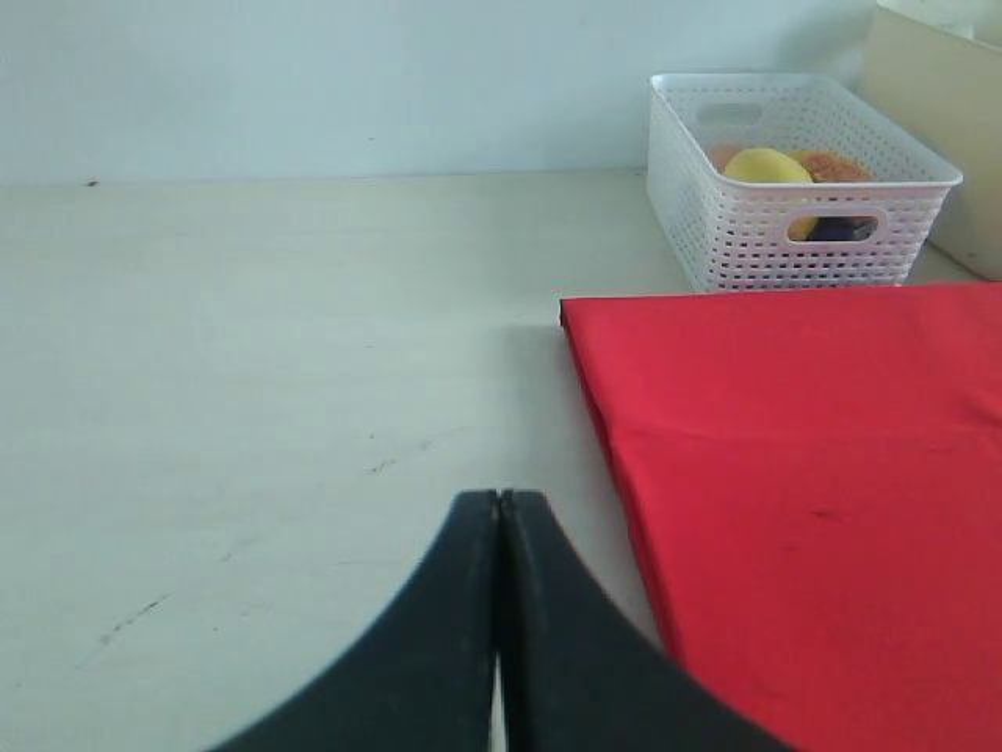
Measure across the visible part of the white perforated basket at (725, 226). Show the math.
Actual size ≈ 22.0 cm
Edge pixels: (648, 182), (958, 182)
Size in pixels = 958 - 648 = 310 px
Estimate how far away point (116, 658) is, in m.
0.292
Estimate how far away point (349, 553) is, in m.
0.332
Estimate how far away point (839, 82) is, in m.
0.662
